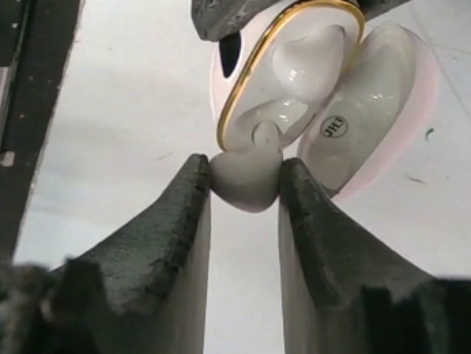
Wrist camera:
(1) Is it a mistake to try to cover the white charging case @ <270, 82> with a cloth cut exactly to the outline of the earbud @ <311, 56>? Format: JSON
Solution: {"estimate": "yes"}
(2) Is the earbud @ <311, 56> neither right of the centre nor in the exact middle of the photo? Format: JSON
Solution: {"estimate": "no"}
(3) If this image were projected onto a see-through screen, is the earbud @ <311, 56> on the left or right for viewers behind the screen? Format: JSON
Solution: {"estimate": "left"}
